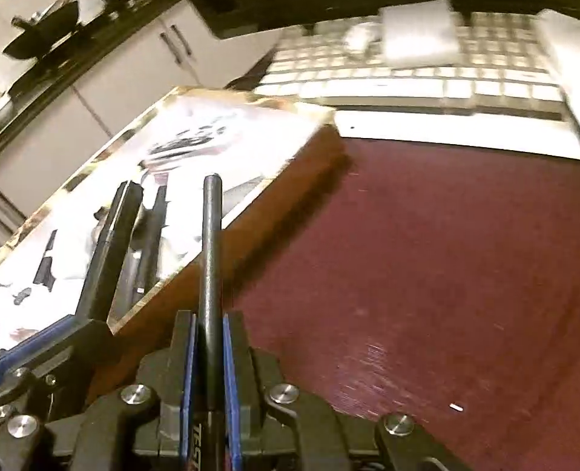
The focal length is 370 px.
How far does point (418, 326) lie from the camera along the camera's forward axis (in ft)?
0.612

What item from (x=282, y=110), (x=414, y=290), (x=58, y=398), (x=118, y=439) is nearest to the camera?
(x=118, y=439)

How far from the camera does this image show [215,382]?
0.357 feet

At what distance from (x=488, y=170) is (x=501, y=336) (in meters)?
0.117

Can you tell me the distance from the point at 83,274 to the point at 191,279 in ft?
0.406

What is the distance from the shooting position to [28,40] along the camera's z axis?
0.815m

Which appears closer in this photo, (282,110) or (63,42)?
(282,110)

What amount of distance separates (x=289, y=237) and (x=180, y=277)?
80 mm

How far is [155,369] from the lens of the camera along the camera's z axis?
10.1cm

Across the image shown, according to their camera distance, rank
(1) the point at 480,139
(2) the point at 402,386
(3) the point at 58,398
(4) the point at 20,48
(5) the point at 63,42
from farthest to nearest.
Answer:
(5) the point at 63,42 > (4) the point at 20,48 > (1) the point at 480,139 > (2) the point at 402,386 > (3) the point at 58,398

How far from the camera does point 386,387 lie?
0.171m

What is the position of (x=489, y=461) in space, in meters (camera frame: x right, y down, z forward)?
(0.097, 0.100, 0.129)

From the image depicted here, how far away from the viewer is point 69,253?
27.2cm

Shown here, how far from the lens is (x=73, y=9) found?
89.4 cm

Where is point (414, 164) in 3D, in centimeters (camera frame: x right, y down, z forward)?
(9.2, -5.0, 25.7)

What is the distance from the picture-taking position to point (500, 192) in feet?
0.711

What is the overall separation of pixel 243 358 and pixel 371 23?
12.63 inches

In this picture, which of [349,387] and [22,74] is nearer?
[349,387]

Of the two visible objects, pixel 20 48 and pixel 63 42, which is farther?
pixel 63 42

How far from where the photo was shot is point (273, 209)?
0.246 m

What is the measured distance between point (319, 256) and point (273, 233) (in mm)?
39

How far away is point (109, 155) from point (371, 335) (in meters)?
0.321

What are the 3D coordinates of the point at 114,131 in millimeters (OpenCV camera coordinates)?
(-513, -315, 994)
